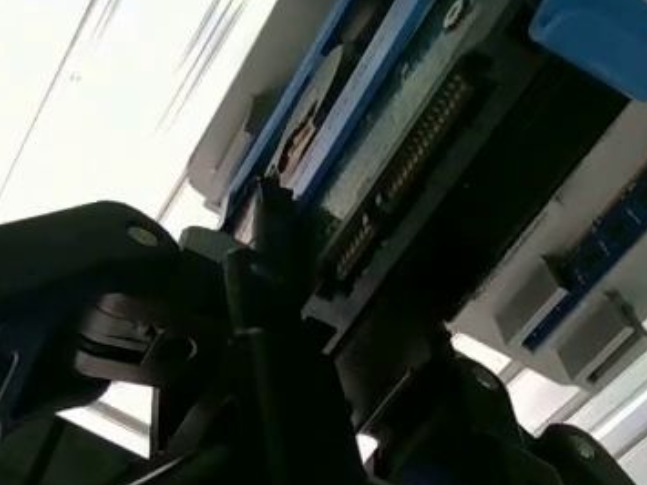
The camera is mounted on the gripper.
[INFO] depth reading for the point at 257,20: 27.9 centimeters.
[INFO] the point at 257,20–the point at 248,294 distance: 19.4 centimeters.
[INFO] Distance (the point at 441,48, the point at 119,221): 5.8 centimeters.
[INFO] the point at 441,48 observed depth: 12.0 centimeters.
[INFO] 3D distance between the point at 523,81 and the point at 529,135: 0.8 centimeters.
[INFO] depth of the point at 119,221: 10.8 centimeters.
